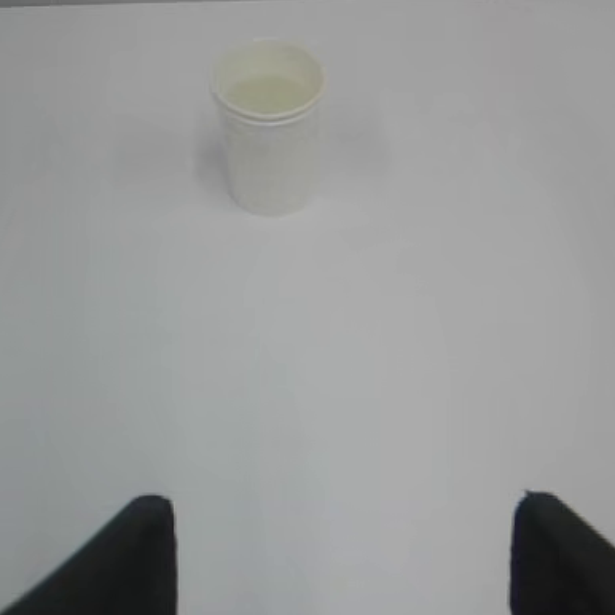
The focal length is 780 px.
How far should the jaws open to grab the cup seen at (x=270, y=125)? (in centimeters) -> 5.3 centimeters
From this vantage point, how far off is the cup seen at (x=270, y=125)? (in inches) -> 17.4 inches
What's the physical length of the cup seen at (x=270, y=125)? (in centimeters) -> 10.5 centimeters
